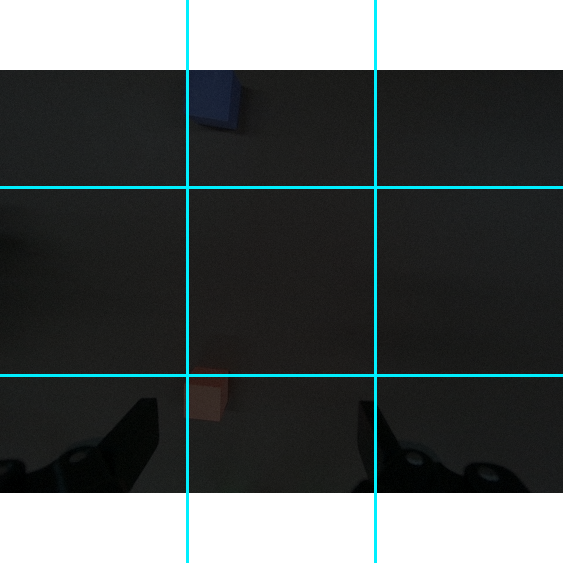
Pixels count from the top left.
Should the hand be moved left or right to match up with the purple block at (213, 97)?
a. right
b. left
b. left
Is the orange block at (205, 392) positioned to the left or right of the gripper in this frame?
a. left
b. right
a. left
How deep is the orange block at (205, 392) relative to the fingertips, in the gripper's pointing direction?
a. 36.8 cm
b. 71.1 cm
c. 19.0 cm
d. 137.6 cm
a. 36.8 cm
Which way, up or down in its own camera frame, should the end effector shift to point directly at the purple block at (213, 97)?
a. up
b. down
a. up
